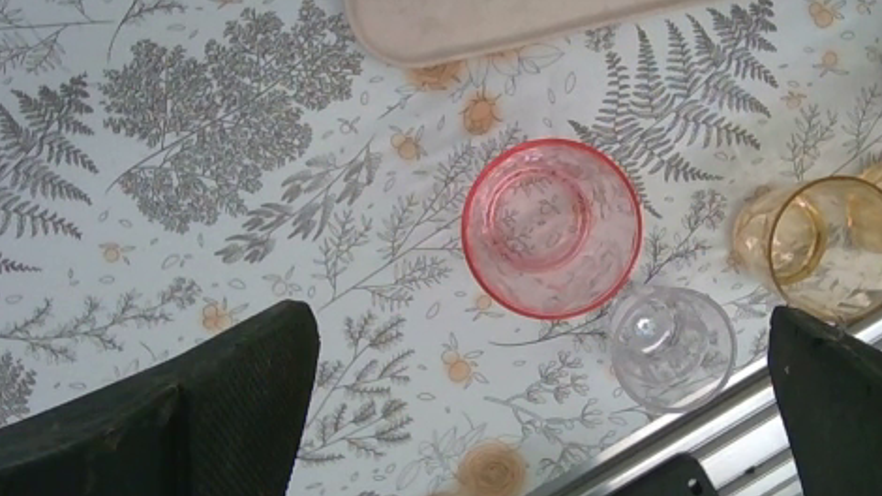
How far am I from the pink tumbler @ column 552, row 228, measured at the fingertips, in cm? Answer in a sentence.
The pink tumbler @ column 552, row 228 is located 28.0 cm from the end effector's fingertips.

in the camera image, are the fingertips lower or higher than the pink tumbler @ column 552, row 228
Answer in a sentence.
In the camera image, the fingertips appear lower than the pink tumbler @ column 552, row 228.

